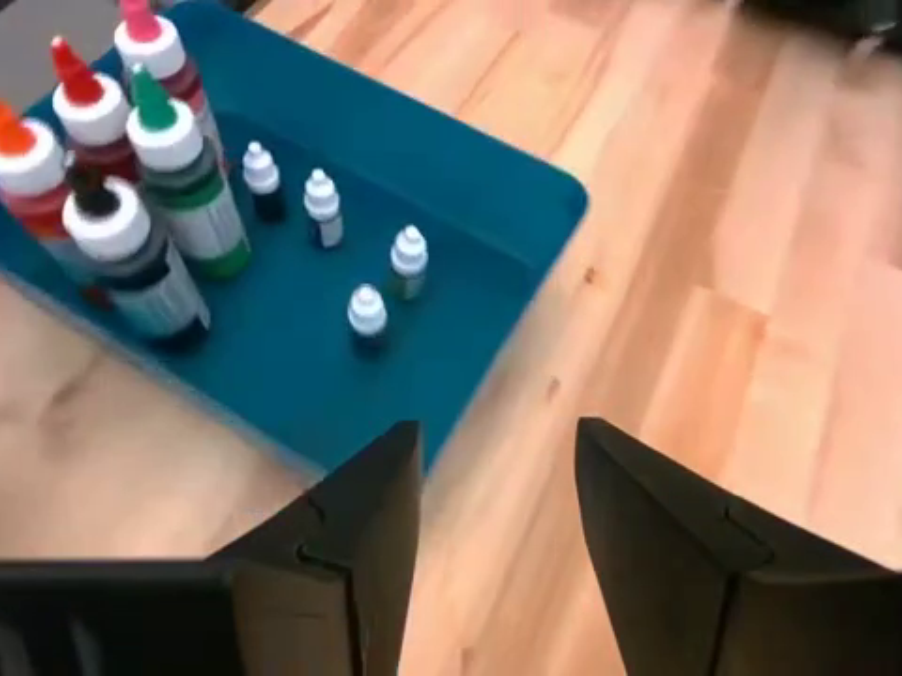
Q1. In this image, is the small dropper bottles seen at (365, 314) less than 0.3 m from the tips of the fingers?
A1. Yes.

